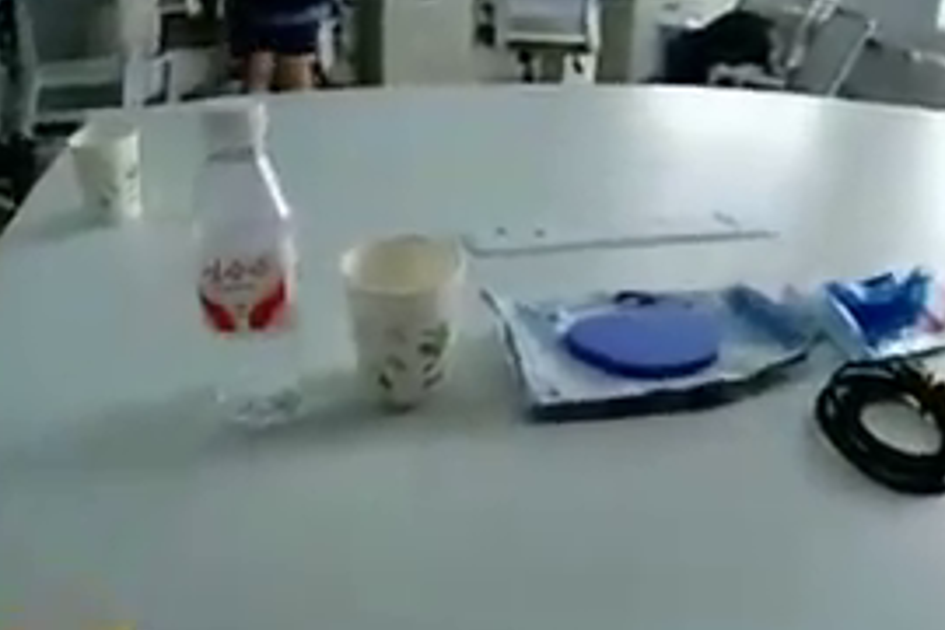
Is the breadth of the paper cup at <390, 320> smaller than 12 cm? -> Yes.
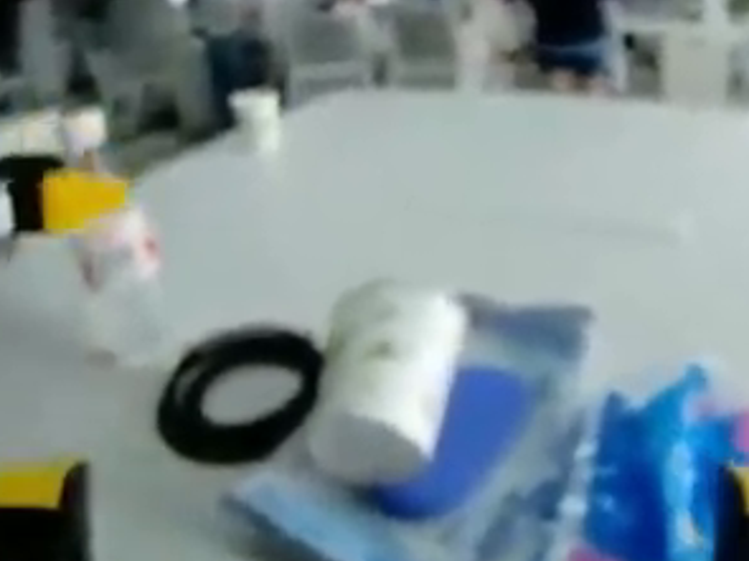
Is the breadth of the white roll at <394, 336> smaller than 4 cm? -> No.
